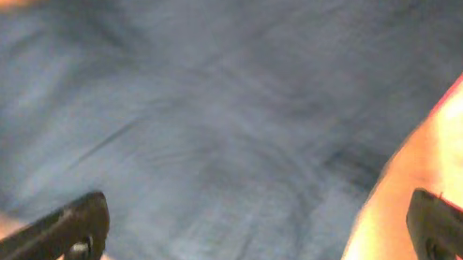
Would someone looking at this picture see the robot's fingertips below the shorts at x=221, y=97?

Yes.

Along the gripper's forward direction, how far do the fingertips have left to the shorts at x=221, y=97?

Only counting the approach direction, the shorts at x=221, y=97 is forward of the fingertip plane by 20.9 centimeters.

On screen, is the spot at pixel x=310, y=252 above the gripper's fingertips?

No.

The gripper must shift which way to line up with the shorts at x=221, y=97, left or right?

With the gripper as reference, the shorts at x=221, y=97 sits to the left.

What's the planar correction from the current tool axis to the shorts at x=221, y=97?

The in-plane displacement from the gripper axis to the shorts at x=221, y=97 amounts to 3.6 centimeters left and 5.0 centimeters down.

